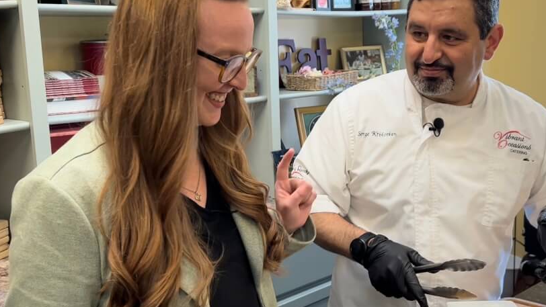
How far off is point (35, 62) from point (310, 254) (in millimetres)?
1257

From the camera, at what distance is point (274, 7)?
2468 mm

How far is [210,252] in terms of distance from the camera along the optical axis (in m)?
1.08

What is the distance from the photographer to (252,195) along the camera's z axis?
3.86ft

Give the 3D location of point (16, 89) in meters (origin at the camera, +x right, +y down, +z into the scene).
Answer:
(-0.76, -0.19, 1.92)

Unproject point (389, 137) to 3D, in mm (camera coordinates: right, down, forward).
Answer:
(301, -42, 1638)

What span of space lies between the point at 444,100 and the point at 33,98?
1167 mm

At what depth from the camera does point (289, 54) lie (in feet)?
9.47

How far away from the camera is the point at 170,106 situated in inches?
37.1

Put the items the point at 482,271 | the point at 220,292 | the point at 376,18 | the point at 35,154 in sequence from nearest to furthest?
the point at 220,292
the point at 482,271
the point at 35,154
the point at 376,18

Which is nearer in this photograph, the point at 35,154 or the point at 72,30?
the point at 35,154

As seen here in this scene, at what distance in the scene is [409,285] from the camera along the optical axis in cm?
136

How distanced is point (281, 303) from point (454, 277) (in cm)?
102

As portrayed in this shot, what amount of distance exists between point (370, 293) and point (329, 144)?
40 centimetres

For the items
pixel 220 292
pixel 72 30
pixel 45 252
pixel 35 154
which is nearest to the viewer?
pixel 45 252

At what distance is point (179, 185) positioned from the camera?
967 millimetres

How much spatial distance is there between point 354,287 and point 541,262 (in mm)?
458

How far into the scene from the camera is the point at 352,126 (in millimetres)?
1677

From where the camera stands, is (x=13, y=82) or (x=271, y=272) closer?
(x=271, y=272)

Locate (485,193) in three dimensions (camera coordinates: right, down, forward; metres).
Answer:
(0.53, 0.10, 1.59)

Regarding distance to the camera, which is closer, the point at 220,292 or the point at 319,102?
the point at 220,292

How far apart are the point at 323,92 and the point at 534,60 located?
1739 millimetres

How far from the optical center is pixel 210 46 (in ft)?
3.23
